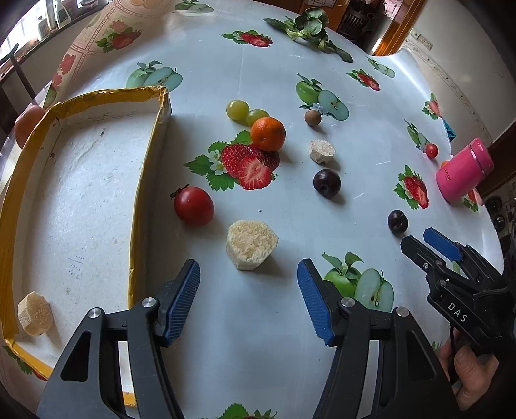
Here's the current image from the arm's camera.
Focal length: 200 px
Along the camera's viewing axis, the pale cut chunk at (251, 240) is 0.13 meters out.
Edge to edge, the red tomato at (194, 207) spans 0.03 meters.
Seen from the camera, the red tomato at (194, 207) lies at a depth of 0.14 meters.
